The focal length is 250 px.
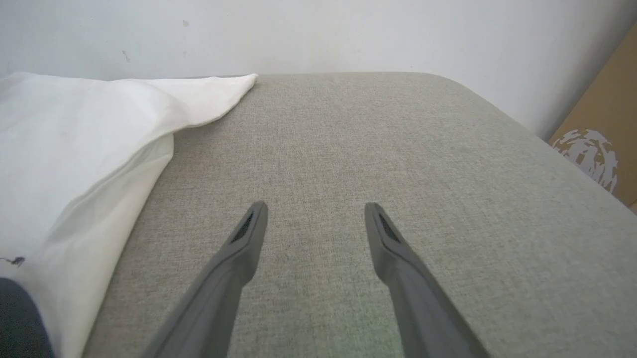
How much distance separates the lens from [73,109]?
0.234 meters

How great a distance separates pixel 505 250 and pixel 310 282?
0.114 m

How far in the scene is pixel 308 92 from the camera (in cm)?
28.1

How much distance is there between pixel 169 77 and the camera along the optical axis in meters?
0.475

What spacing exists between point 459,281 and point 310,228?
8.2 cm

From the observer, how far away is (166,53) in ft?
1.459

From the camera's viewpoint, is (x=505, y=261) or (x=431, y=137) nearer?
(x=505, y=261)

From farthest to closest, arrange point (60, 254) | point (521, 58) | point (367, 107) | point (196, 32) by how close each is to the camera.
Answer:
point (521, 58) > point (196, 32) > point (367, 107) > point (60, 254)

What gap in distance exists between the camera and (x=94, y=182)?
152 mm

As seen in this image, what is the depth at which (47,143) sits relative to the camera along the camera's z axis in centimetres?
18.8

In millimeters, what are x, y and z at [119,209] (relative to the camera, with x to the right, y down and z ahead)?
(-115, 18, 142)

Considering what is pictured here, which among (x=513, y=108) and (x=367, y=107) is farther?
(x=513, y=108)

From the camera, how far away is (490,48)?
19.64 inches

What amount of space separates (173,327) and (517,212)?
0.197 meters

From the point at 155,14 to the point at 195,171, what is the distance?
1.322ft

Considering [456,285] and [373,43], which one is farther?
[373,43]

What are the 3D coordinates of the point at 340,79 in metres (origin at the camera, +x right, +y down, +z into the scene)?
(0.034, -0.135, 0.333)

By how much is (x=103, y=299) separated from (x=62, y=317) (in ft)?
0.055

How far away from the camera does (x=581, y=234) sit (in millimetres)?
151

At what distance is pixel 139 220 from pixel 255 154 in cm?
8.3

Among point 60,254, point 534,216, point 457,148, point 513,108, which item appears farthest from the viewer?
point 513,108

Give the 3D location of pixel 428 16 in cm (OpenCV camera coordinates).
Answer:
(20.9, -30.1, 44.7)

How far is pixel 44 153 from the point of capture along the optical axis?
178mm
